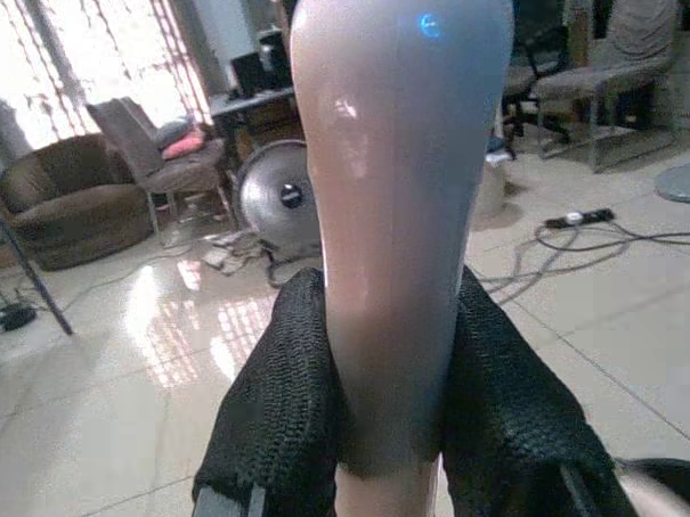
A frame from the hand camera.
Any idea how far the spot at pixel [171, 458] is from the spot at pixel [358, 462]? (in millimetres)
1177 millimeters
Any idea how far the spot at pixel [110, 510] is from the spot at pixel [337, 265]? (in millimetres)
1198 millimeters
Any idea how far the spot at pixel [407, 327] is from the spot at pixel [386, 509]? (in millimetres)
42 millimeters
Range to the spot at pixel [337, 265]? (in millimetres)
61 millimeters
